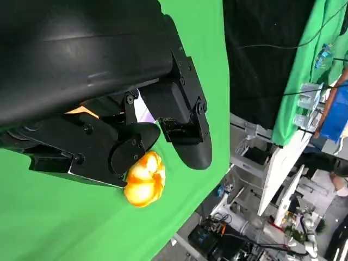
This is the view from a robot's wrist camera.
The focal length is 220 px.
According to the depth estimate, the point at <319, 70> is 846 mm from the camera.
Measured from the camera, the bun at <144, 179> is 383 mm away.
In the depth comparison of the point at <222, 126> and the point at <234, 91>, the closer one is the point at <222, 126>.
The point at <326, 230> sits 4309 mm from the camera.
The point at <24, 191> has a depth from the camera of 270 mm.
